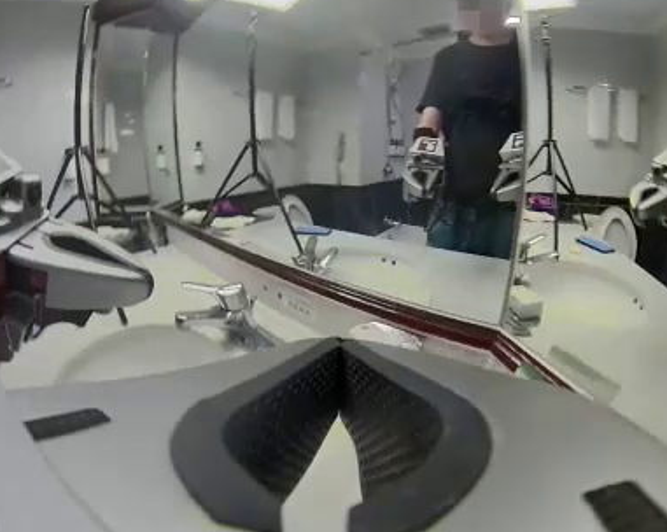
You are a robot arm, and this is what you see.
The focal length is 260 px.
please estimate depth for the spot at pixel (x=233, y=79)
147.7 cm.
farther from camera: the spot at pixel (x=561, y=41) than the spot at pixel (x=329, y=70)? Reply YES or NO.
NO.
Estimate how far the spot at pixel (x=329, y=70) lies from the spot at pixel (x=561, y=41) in the physical scene.
181.2 cm.
distance from camera to the spot at pixel (x=566, y=377)?
20.2 cm.
